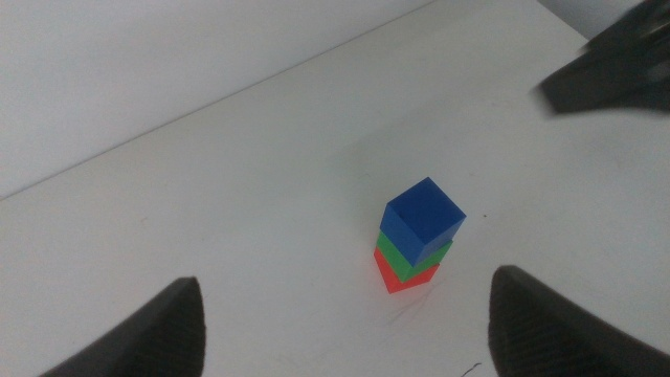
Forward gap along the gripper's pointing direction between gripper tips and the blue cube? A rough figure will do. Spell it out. Twenty-seven centimetres.
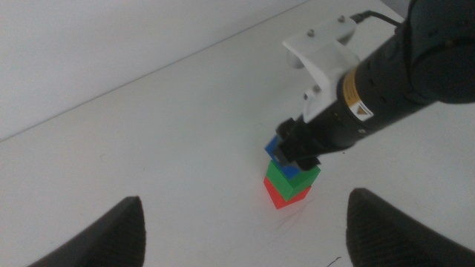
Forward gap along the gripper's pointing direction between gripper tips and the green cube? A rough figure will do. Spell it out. Thirty centimetres.
